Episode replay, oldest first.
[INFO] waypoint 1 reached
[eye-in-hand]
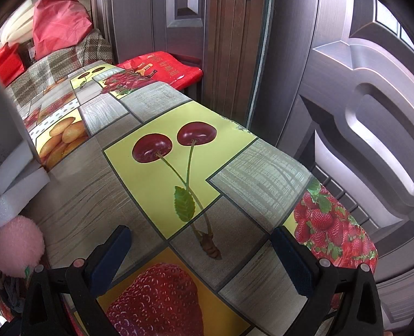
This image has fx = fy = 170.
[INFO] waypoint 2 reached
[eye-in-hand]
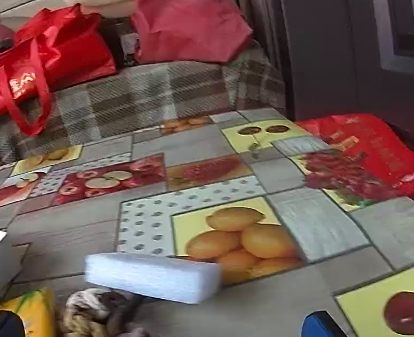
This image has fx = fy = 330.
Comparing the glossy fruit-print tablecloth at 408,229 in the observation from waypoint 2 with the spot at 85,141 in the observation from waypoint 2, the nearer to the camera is the glossy fruit-print tablecloth at 408,229 in the observation from waypoint 2.
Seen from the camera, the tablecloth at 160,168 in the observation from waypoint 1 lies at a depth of 5.5 inches.
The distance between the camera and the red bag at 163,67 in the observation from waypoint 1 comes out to 20.4 inches.
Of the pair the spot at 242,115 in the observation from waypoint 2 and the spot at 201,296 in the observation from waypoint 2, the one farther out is the spot at 242,115 in the observation from waypoint 2.
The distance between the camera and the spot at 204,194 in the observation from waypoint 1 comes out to 4.9 inches.
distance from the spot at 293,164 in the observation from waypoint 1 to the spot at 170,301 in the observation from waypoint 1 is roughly 5.8 inches
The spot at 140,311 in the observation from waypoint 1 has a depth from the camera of 2.7 inches.
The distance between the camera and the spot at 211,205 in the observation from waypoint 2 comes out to 13.5 inches.
